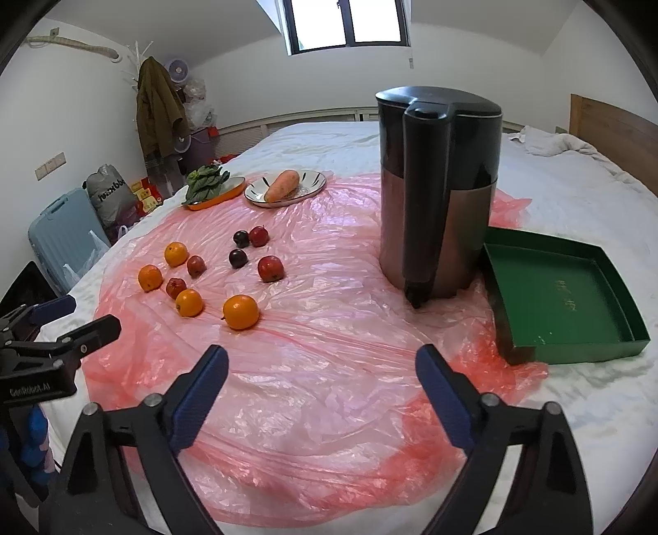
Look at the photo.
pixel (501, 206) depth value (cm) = 34.2
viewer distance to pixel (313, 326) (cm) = 25.6
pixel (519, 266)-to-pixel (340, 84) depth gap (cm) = 121.2
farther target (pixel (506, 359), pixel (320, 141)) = pixel (320, 141)
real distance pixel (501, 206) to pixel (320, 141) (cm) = 78.7
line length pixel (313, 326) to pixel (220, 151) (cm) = 242.2
